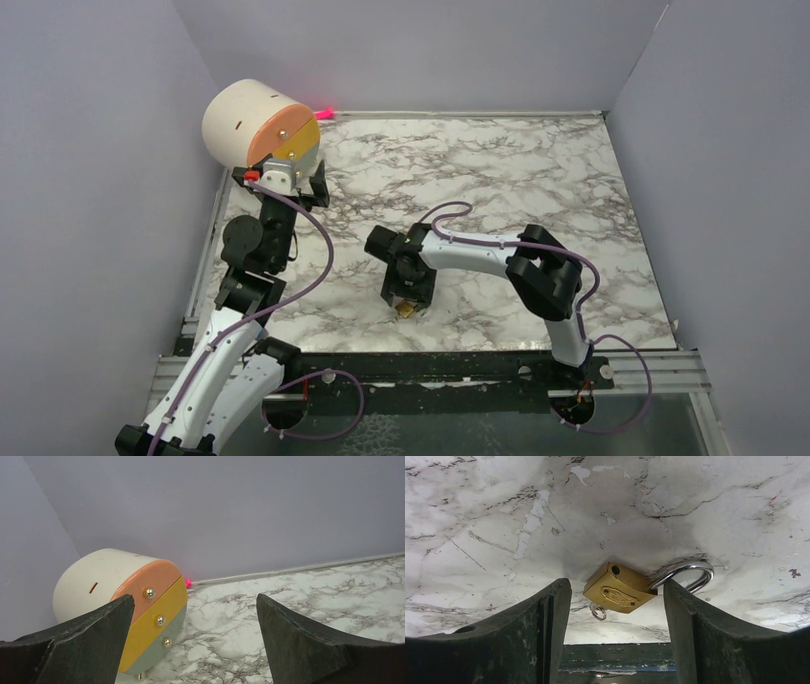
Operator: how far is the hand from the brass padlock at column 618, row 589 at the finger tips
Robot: about 0.007 metres
